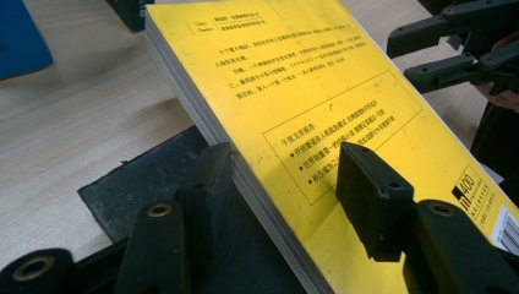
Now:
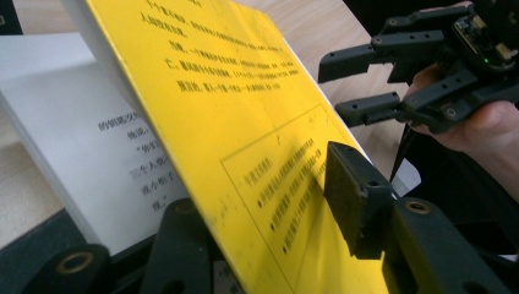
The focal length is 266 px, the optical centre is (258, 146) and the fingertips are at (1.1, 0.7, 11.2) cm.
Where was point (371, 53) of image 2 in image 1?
[442, 23]
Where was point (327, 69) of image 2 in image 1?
[395, 43]
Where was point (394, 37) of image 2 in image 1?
[468, 5]
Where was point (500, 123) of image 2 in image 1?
out of view
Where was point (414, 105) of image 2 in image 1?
[491, 64]
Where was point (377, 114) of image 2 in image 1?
[449, 77]
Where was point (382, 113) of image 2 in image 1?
[455, 75]
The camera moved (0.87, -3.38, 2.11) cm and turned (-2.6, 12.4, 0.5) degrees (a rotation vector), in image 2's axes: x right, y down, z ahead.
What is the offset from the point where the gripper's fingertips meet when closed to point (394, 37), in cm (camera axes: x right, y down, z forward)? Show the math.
In image 1: (468, 5)
Lens distortion: small
Without the rotation = (468, 5) rotated by (2.6, -12.4, -0.5) degrees = (390, 7)
Parallax in y = 7 - 37 = -30 px
Pixels from centre = 7 - 146 = -139 px
Depth = (focal length * move down - pixels from centre * move ahead) / parallax = (266 * (-3.38) - (-139) * 2.11) / (-30) = (-899.08 - (-293.29)) / (-30) = -605.79 / (-30) = 20.2 cm
Right of the camera ~ 10.5 cm
Down from the camera ~ -8.4 cm
From the fingertips = (right, down, depth) - fingertips = (10.5, -8.4, 20.2) - (1.1, 0.7, 11.2) = (9.4, -9.1, 9.0) cm
Is that point where the fingertips would close? no
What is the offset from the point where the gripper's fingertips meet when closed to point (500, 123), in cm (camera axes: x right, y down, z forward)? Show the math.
In image 1: out of view, so can't triangulate
Estimated depth ~ 15.9 cm
Right of the camera = (x - centre x) * depth / focal length = (500 - 258) * 15.9 / 266 = 14.5 cm
Down from the camera = (y - centre y) * depth / focal length = (123 - 146) * 15.9 / 266 = -1.4 cm
From the fingertips = (right, down, depth) - fingertips = (14.5, -1.4, 15.9) - (1.1, 0.7, 11.2) = (13.4, -2.1, 4.7) cm
Is that point where the fingertips would close? no
